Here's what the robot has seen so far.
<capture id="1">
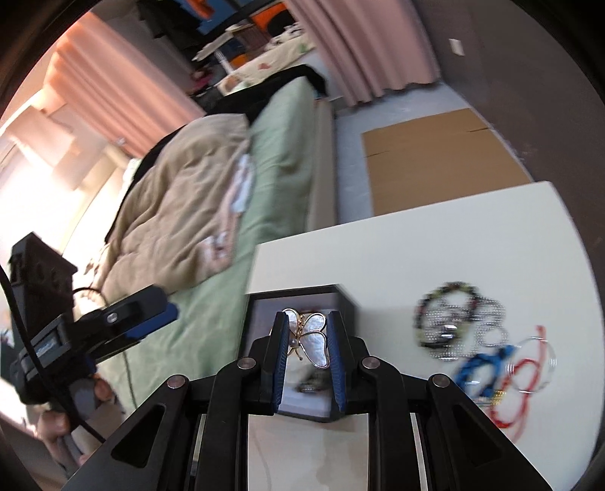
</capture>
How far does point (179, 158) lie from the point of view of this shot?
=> Around 55.9 centimetres.
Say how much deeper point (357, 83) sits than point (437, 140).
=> Around 26.4 centimetres.
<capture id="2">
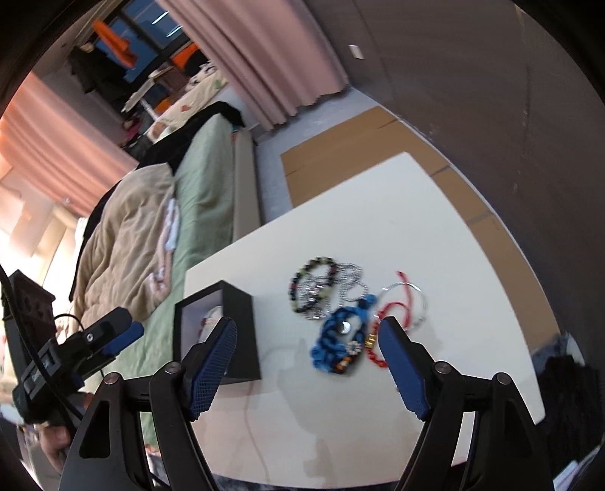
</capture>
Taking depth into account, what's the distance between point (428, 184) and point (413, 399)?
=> Around 25.7 centimetres.
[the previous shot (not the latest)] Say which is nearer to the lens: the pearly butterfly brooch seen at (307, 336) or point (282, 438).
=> The pearly butterfly brooch seen at (307, 336).
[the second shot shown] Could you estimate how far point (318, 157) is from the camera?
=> Around 112.6 centimetres.
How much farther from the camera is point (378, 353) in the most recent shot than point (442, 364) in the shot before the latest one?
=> 3.7 centimetres.
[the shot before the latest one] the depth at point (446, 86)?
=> Around 100.6 centimetres.
